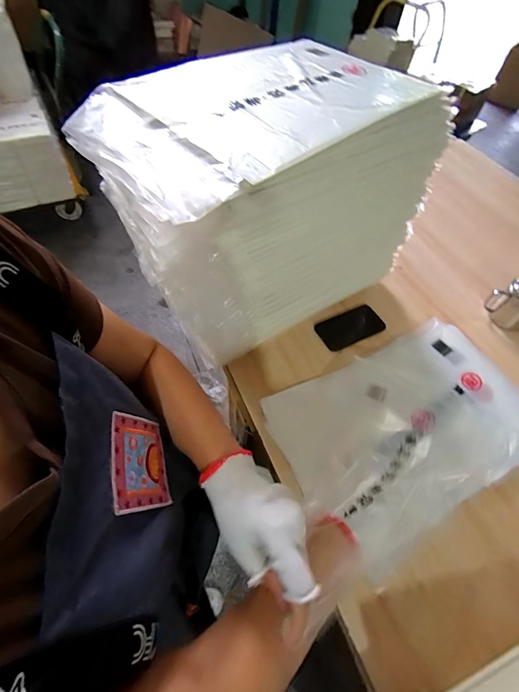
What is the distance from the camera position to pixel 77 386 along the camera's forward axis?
0.255 m

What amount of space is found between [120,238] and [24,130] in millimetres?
642

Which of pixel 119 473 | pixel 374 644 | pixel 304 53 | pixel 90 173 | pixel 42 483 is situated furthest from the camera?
pixel 90 173

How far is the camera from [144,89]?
42.1cm

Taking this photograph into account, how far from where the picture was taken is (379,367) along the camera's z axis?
2.099ft

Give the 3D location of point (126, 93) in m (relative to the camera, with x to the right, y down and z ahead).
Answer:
(-0.165, -0.315, 0.419)

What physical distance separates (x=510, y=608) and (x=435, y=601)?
0.341 ft

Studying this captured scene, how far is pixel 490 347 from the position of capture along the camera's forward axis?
760 millimetres

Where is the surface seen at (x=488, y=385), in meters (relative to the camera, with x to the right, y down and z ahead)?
(0.457, 0.079, 0.670)

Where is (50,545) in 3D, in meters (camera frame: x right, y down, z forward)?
(-0.124, 0.118, 0.199)

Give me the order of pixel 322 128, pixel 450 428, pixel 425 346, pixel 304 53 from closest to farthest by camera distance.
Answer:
pixel 322 128 < pixel 304 53 < pixel 450 428 < pixel 425 346

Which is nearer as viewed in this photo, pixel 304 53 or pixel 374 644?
pixel 374 644

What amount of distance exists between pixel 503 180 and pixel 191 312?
1.184 metres

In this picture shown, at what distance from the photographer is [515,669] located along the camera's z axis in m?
0.394

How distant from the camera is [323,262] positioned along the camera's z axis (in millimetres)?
564

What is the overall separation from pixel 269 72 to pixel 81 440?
53.1 centimetres

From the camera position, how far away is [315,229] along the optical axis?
1.586ft

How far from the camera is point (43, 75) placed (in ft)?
6.728

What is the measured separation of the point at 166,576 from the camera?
27.3 cm

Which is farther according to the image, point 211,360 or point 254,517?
point 211,360

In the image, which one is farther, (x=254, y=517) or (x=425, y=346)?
(x=425, y=346)

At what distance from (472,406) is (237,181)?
0.591m

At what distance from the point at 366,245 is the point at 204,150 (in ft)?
1.089
